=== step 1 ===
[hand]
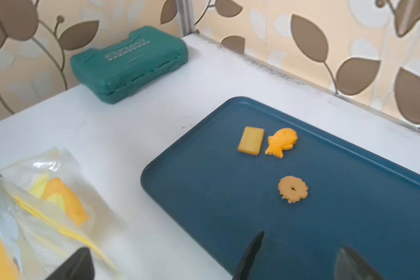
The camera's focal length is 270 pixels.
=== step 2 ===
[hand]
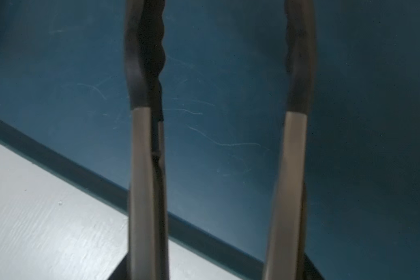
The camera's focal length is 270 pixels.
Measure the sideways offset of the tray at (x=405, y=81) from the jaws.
Something like 4.9 inches to the right.
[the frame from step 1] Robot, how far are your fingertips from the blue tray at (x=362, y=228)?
Distance is 12.9 inches.
